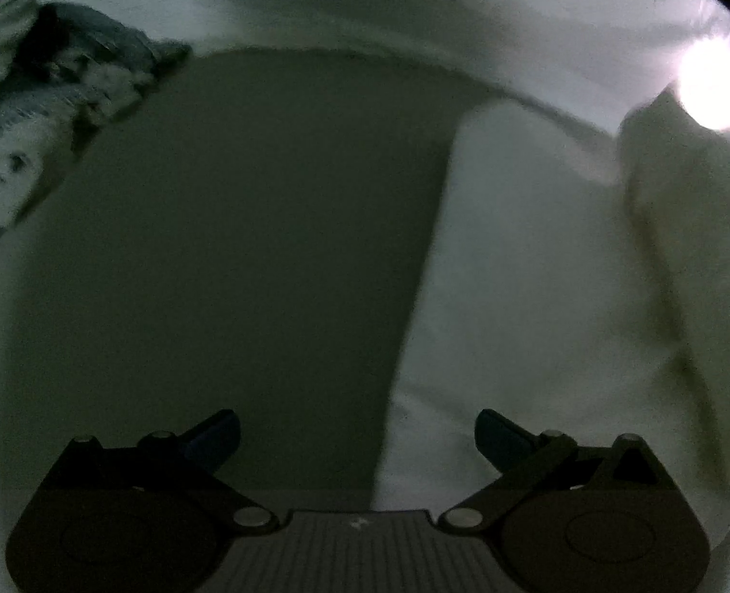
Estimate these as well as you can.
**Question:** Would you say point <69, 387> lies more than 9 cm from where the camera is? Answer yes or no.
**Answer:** yes

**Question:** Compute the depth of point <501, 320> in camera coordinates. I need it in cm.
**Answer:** ~19.9 cm

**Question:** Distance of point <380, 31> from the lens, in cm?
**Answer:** ~37.8 cm

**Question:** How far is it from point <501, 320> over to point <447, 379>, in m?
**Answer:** ~0.053 m

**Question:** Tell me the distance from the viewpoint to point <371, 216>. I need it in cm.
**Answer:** ~23.2 cm

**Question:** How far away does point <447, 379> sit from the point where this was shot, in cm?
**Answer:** ~17.6 cm

